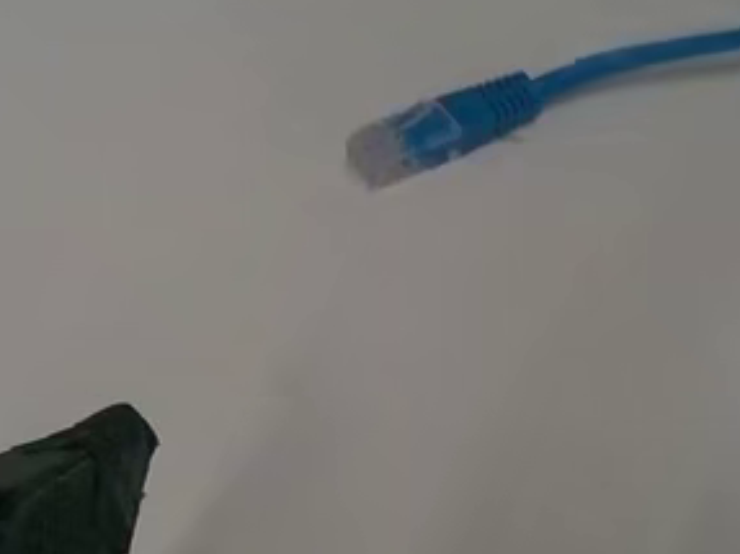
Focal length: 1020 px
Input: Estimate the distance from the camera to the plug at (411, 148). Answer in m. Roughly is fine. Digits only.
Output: 0.21
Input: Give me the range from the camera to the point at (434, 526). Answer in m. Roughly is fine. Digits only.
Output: 0.15
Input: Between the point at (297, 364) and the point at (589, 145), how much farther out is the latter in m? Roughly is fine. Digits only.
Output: 0.03
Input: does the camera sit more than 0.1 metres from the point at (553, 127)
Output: yes
